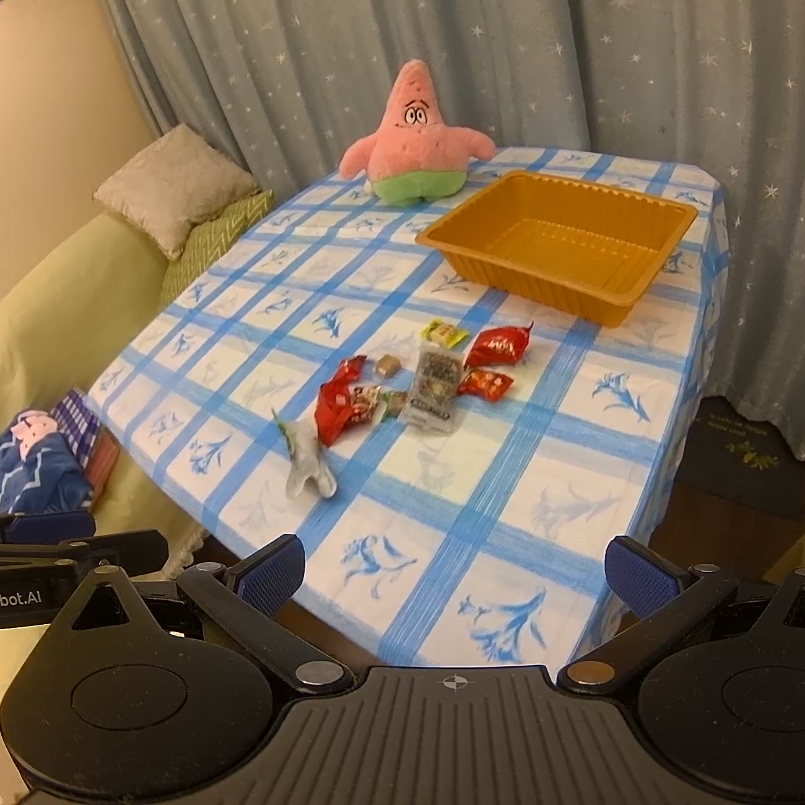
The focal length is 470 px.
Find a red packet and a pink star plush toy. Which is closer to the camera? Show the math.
Red packet: at (502, 345), depth ≈ 41.9 cm
Pink star plush toy: at (416, 158), depth ≈ 62.7 cm
Compare the depths: 41.9 < 62.7
Answer: red packet
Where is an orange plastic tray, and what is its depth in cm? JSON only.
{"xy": [578, 247], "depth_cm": 54.6}
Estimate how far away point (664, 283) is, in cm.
47.5
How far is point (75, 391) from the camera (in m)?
1.053
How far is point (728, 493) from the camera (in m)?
1.071
